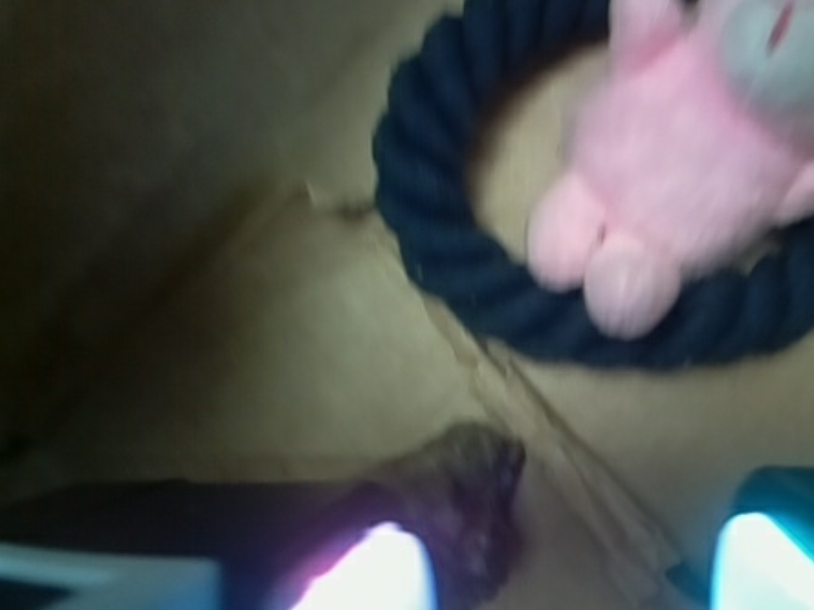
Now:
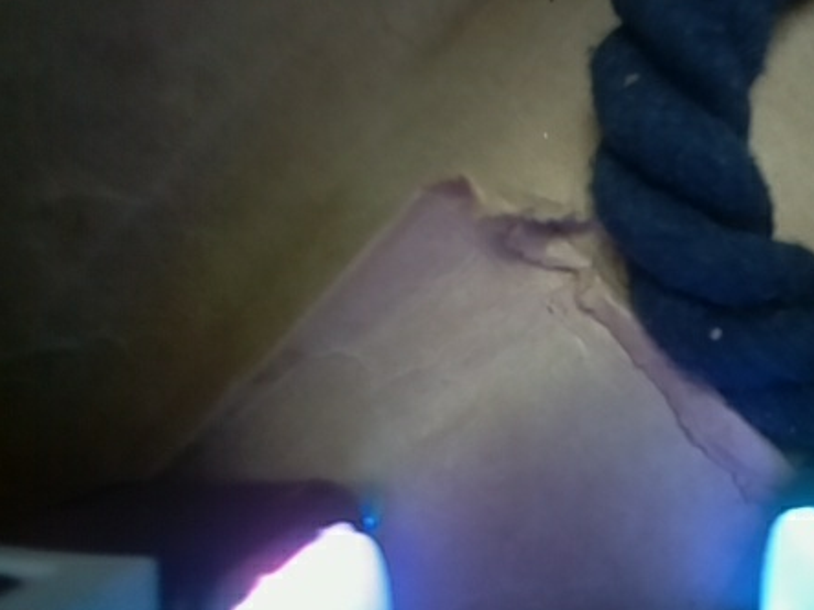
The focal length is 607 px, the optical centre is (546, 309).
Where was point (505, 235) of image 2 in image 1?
[342, 208]
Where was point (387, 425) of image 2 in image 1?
[277, 303]
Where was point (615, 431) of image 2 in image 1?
[392, 318]
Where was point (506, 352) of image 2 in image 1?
[340, 271]
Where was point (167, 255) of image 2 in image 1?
[171, 209]
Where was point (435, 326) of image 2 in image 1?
[303, 255]
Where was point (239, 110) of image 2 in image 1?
[206, 135]
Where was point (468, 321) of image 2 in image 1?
[321, 253]
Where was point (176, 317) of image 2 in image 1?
[175, 240]
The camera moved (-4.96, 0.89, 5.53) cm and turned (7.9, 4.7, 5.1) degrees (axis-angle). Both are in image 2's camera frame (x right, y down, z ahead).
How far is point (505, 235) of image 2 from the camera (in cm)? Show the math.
Match in image 1: (342, 208)
Lens distortion: small
Without the rotation = (342, 208) rotated by (-7.9, -4.7, -5.1) degrees = (283, 312)
Disparity in x = 283 - 505 = -222 px
Pixels from centre = 283 - 546 = -263 px
Depth = (focal length · move right - pixels from centre · move ahead) / disparity = (607 · (-4.96) - (-263) · 5.53) / (-222) = (-3010.72 - (-1454.39)) / (-222) = -1556.33 / (-222) = 7.0 cm
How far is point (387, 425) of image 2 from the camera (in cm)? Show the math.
Match in image 1: (277, 303)
Lens distortion: small
Without the rotation = (277, 303) rotated by (-7.9, -4.7, -5.1) degrees = (216, 416)
Disparity in x = 216 - 387 = -171 px
Pixels from centre = 216 - 546 = -330 px
Depth = (focal length · move right - pixels from centre · move ahead) / disparity = (607 · (-4.96) - (-330) · 5.53) / (-171) = (-3010.72 - (-1824.9)) / (-171) = -1185.82 / (-171) = 6.9 cm
